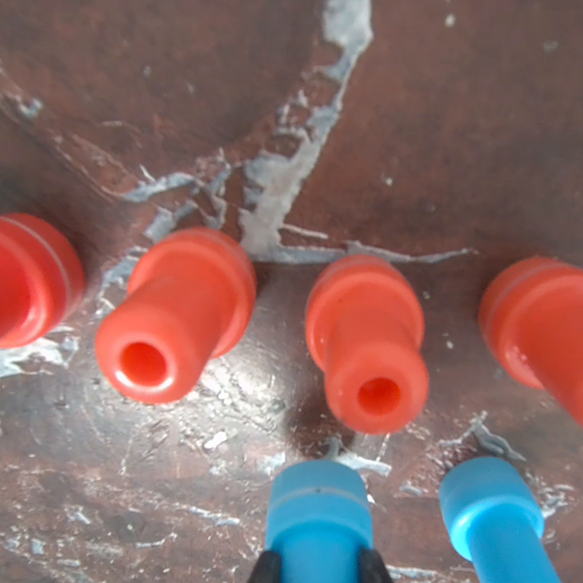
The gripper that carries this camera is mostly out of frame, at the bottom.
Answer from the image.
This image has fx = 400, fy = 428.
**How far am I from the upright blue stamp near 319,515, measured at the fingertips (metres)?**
0.014 m

